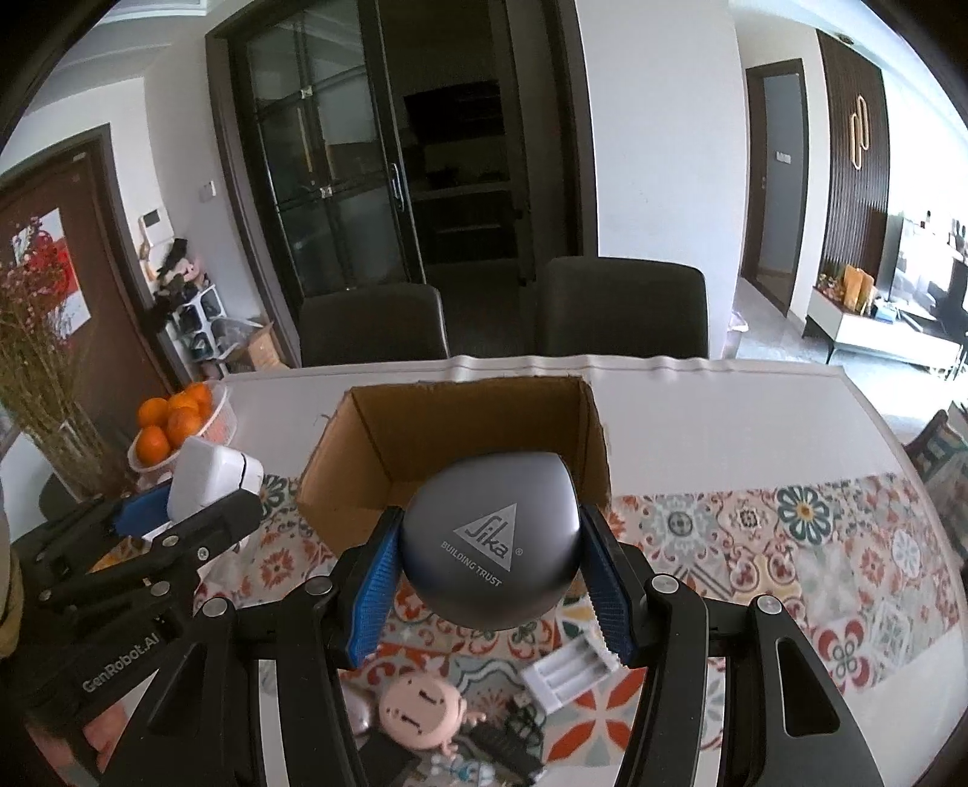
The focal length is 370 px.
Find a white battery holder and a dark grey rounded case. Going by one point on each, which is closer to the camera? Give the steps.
White battery holder: at (572, 669), depth ≈ 25.6 cm
Dark grey rounded case: at (490, 539), depth ≈ 9.5 cm
Comparison: 9.5 < 25.6
Closer to the camera: dark grey rounded case
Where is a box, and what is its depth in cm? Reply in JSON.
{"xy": [363, 448], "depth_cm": 36.8}
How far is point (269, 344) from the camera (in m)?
1.648
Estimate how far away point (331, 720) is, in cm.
4.1
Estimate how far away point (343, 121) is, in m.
1.071
